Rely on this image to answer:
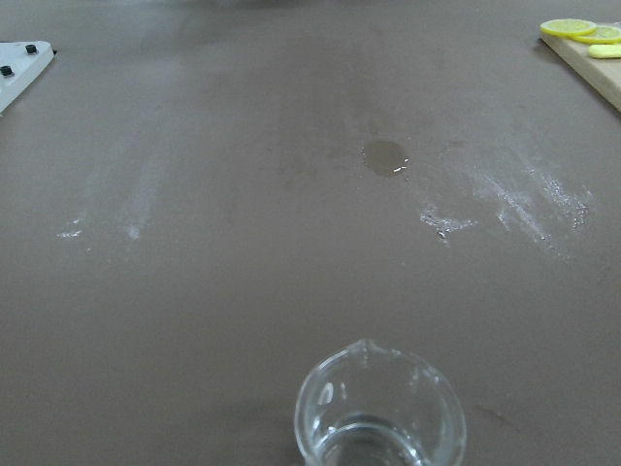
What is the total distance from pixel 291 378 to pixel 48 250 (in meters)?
0.176

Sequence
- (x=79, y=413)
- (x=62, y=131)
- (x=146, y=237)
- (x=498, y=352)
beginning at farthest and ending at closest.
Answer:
(x=62, y=131)
(x=146, y=237)
(x=498, y=352)
(x=79, y=413)

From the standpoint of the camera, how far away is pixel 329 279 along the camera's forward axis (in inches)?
10.11

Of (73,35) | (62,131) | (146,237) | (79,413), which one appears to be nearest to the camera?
(79,413)

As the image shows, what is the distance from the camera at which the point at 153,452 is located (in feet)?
0.607

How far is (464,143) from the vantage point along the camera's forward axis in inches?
14.47

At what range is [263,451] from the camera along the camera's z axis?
185 millimetres

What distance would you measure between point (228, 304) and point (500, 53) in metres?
0.446

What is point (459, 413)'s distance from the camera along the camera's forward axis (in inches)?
7.75

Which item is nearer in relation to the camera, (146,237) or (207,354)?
(207,354)

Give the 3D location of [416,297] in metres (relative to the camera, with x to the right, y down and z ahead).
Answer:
(0.057, 0.036, 0.246)

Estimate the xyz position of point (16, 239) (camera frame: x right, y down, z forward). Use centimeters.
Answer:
(-18.7, 0.5, 28.5)

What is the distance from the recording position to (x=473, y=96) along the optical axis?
0.432 meters

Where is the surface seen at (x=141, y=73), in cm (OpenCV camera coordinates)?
(-18.3, -17.0, 48.2)

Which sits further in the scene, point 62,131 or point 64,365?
point 62,131

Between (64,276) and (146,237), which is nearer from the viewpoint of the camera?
(64,276)

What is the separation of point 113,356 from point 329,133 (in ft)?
0.800

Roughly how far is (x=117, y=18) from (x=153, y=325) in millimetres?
557

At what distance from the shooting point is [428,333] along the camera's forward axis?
0.748 feet

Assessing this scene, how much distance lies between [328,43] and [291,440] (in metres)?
0.475

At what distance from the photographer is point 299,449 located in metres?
0.186

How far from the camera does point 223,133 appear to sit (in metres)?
0.382

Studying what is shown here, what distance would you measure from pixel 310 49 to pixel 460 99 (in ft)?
0.639
